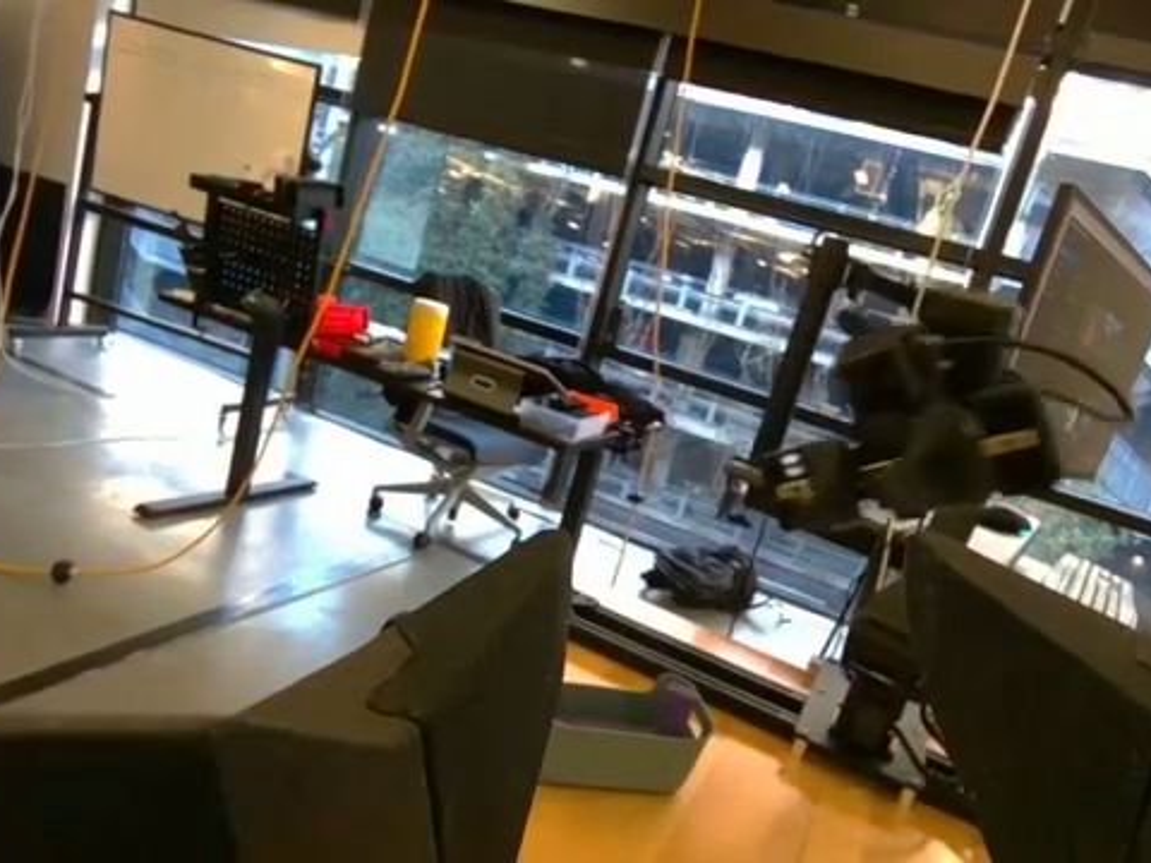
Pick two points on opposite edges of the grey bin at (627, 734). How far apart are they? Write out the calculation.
Physical size ≈ 8.6 cm
Edge pixels: (623, 790), (632, 692)
Size in pixels = √((632 − 623)² + (790 − 692)²) = 98 px
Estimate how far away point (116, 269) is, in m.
4.197
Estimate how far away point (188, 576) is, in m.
2.349
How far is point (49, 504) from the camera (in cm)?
251.3
